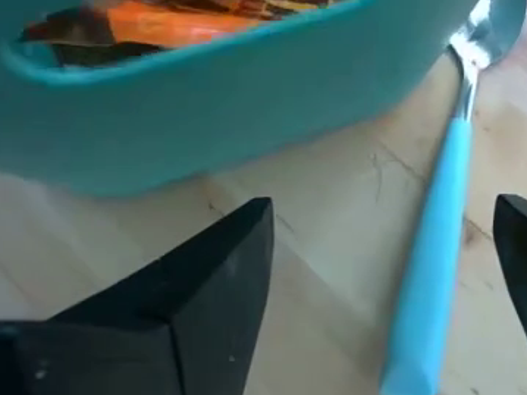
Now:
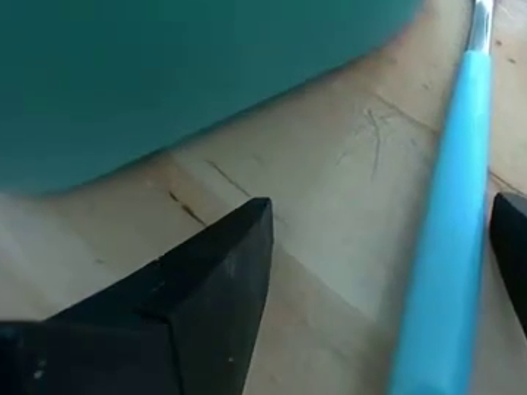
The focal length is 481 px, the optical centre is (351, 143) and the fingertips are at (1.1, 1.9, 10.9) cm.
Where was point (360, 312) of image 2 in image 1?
[359, 313]
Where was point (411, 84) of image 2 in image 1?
[409, 139]
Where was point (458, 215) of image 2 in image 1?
[443, 236]
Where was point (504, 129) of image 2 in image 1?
[476, 180]
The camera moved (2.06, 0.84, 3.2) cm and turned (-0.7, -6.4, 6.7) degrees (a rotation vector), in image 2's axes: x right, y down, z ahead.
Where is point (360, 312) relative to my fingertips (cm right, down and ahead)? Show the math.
Match in image 1: (359, 313)
Lens distortion: small
Corrected for the turn = (359, 313) rotated by (0.7, 6.4, -6.7) degrees = (432, 303)
Disparity in x = 432 - 360 = 72 px
Pixels from centre = 432 - 351 = 81 px
Depth = (focal length × move right - pixels from centre × move ahead) / disparity = (481 × 2.06 - 81 × 3.2) / 72 = (990.86 - 259.2) / 72 = 731.66 / 72 = 10.2 cm
Right of the camera = (x - centre x) × depth / focal length = (360 - 351) × 10.2 / 481 = 0.2 cm
Down from the camera = (y - centre y) × depth / focal length = (312 - 143) × 10.2 / 481 = 3.6 cm
From the fingertips = (right, down, depth) - fingertips = (0.2, 3.6, 10.2) - (1.1, 1.9, 10.9) = (-0.9, 1.7, -0.7) cm
If I closed now, would that point be between the fingertips? maybe
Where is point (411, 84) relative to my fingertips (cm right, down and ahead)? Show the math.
Match in image 1: (409, 139)
Lens distortion: small
Corrected for the turn = (409, 139) rotated by (0.7, 6.4, -6.7) degrees = (463, 123)
Disparity in x = 463 - 411 = 52 px
Pixels from centre = 463 - 351 = 112 px
Depth = (focal length × move right - pixels from centre × move ahead) / disparity = (481 × 2.06 - 112 × 3.2) / 52 = (990.86 - 358.4) / 52 = 632.46 / 52 = 12.2 cm
Right of the camera = (x - centre x) × depth / focal length = (411 - 351) × 12.2 / 481 = 1.5 cm
Down from the camera = (y - centre y) × depth / focal length = (84 - 143) × 12.2 / 481 = -1.5 cm
From the fingertips = (right, down, depth) - fingertips = (1.5, -1.5, 12.2) - (1.1, 1.9, 10.9) = (0.4, -3.4, 1.3) cm
If I closed now, would that point be between the fingertips? no
